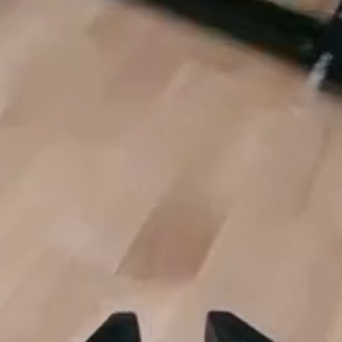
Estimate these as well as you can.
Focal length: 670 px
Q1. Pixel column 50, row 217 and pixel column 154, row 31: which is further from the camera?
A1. pixel column 154, row 31

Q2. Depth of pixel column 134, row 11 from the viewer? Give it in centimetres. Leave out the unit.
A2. 65.8

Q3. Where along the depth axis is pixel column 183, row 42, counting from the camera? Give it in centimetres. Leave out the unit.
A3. 63.8

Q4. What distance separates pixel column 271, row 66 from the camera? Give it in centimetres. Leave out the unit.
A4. 64.1

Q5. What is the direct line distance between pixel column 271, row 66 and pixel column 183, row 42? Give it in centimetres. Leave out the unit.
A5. 8.5

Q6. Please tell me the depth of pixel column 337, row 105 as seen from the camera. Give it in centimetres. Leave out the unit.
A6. 61.7

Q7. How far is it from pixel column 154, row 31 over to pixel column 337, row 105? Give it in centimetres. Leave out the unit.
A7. 18.1

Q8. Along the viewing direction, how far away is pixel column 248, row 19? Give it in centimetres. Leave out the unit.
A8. 67.0

